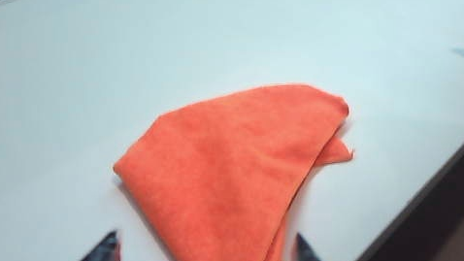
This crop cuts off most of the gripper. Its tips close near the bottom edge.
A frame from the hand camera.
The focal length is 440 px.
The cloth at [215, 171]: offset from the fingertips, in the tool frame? 0.017 m to the left / 0.151 m down / 0.197 m forward.
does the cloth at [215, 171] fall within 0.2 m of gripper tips No.
